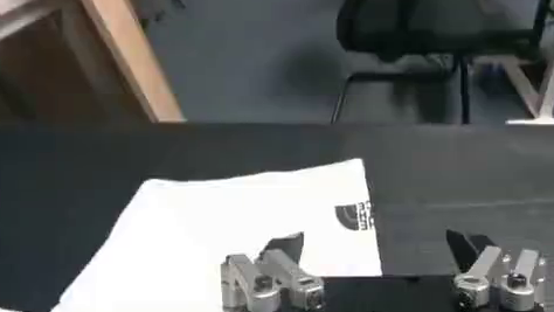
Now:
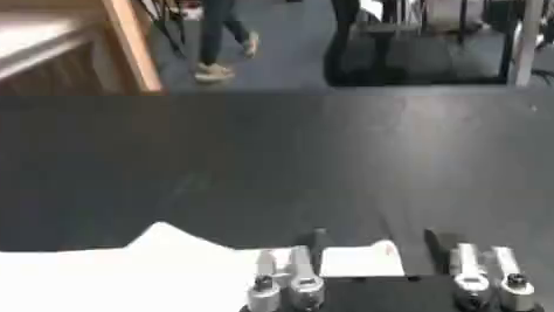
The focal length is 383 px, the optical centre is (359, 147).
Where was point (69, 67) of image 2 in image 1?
[34, 39]
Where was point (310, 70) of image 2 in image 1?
[321, 21]
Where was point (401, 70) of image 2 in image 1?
[428, 33]
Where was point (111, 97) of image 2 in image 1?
[50, 135]
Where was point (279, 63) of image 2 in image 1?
[287, 12]
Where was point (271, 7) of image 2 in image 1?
out of view
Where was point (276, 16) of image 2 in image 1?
out of view
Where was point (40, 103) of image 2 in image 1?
out of view
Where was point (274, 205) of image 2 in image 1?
out of view
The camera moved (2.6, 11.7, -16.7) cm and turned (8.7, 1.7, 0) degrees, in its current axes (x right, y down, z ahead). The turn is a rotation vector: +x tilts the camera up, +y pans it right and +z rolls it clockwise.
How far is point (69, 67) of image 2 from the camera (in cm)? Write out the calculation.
Same point in image 1: (34, 39)
Lens distortion: too large to triangulate
Depth ≈ 105.5 cm
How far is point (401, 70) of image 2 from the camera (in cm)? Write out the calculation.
Same point in image 1: (428, 33)
Lens distortion: small
Without the rotation = (428, 33) rotated by (-8.7, -1.7, 0) degrees = (414, 94)
Parallax in y = 94 − 70 = 24 px
Pixels from centre = 94 − 147 = -53 px
Depth = (focal length × move down − pixels from centre × move ahead) / parallax = (383 × 11.7 − (-53) × (-16.7)) / 24 = (4481.1 − 885.1) / 24 = 3596 / 24 = 149.8 cm
